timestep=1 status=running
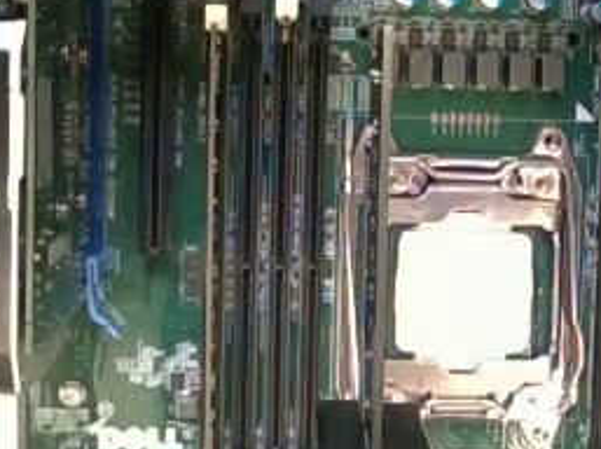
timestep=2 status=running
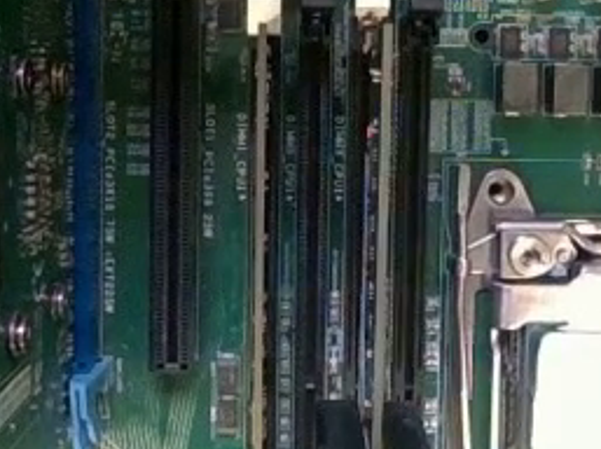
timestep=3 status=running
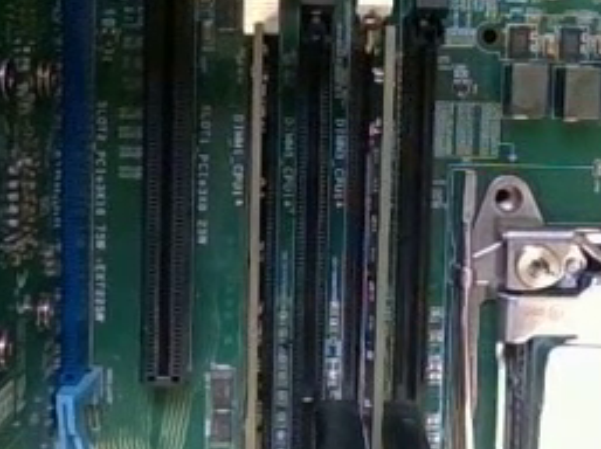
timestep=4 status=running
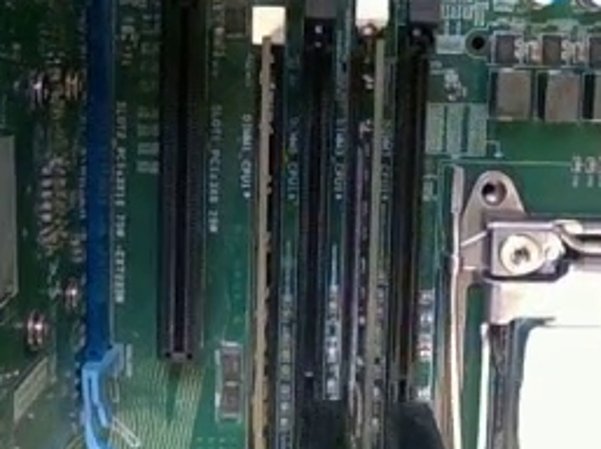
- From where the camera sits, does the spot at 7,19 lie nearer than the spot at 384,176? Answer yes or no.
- Yes.
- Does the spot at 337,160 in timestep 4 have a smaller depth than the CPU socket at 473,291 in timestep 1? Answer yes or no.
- Yes.
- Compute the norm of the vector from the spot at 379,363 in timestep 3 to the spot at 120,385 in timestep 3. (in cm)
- Approx. 5.3cm.
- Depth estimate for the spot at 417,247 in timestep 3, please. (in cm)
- Approx. 18.4cm.
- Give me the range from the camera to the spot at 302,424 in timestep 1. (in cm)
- Approx. 29.2cm.
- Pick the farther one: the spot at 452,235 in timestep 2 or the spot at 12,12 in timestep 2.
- The spot at 452,235 in timestep 2.
